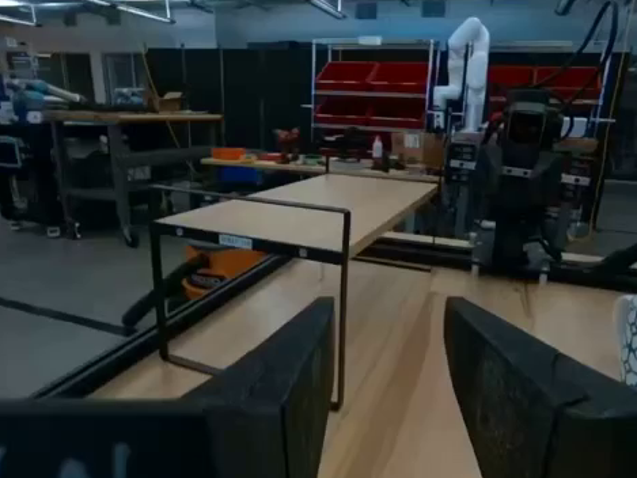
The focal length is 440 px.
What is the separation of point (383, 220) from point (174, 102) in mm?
3990

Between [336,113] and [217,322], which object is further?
[336,113]

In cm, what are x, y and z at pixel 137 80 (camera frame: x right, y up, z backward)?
(-183.1, 161.5, -467.0)

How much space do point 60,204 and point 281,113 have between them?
1.97 meters

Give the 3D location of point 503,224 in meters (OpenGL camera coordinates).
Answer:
(0.301, 0.023, -0.691)

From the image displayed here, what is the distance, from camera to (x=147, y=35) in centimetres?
464.8

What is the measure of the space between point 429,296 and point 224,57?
4.14 metres

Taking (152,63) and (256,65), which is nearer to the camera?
(256,65)

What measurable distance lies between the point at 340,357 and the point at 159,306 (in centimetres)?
19.5

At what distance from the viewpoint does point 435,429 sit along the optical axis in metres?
0.36

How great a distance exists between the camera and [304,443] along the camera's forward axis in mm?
72

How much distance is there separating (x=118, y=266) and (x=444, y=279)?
9.391 feet

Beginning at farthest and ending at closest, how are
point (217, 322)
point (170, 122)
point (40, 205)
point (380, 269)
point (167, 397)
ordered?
point (170, 122) > point (40, 205) > point (380, 269) > point (217, 322) > point (167, 397)

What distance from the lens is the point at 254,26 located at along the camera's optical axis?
14.988 feet

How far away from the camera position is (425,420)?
370mm

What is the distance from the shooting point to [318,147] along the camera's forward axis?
3.23 metres

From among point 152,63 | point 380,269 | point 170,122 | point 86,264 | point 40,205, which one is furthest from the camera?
point 152,63

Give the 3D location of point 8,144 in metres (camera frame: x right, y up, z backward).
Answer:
(-2.352, 0.720, -3.563)

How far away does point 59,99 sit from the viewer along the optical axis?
363.7 centimetres

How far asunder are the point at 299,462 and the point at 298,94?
420.3 cm

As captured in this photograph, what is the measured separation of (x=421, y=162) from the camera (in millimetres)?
2716

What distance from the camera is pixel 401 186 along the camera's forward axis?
2.175 ft
